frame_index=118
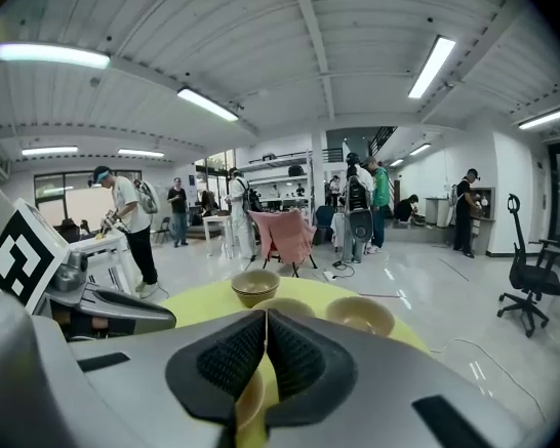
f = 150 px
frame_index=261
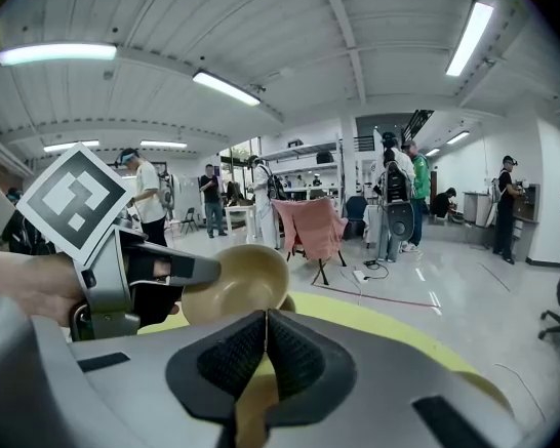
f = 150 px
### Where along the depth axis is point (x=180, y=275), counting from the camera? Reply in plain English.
Along the camera's viewing axis, point (x=180, y=275) is 0.12 m out.

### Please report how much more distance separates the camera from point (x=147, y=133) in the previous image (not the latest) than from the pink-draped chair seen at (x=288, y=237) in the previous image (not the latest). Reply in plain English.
Point (x=147, y=133) in the previous image (not the latest) is farther from the camera than the pink-draped chair seen at (x=288, y=237) in the previous image (not the latest) by 1.03 m.

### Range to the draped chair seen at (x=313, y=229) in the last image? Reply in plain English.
The camera depth at the draped chair seen at (x=313, y=229) in the last image is 1.42 m.

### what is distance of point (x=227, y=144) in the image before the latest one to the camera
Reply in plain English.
The distance between the lens and point (x=227, y=144) in the image before the latest one is 4.20 m.

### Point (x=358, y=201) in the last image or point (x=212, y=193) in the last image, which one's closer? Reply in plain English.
Depth-wise, of point (x=212, y=193) in the last image and point (x=358, y=201) in the last image, the nearer is point (x=358, y=201) in the last image.

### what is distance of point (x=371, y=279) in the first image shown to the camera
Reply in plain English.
Along the camera's viewing axis, point (x=371, y=279) in the first image shown is 1.75 m out.

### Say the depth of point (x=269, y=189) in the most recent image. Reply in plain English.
The z-distance from the camera to point (x=269, y=189) in the most recent image is 2.28 m.

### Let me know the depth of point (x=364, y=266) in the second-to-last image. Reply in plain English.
Relative to the camera, point (x=364, y=266) in the second-to-last image sits at a depth of 2.13 m.

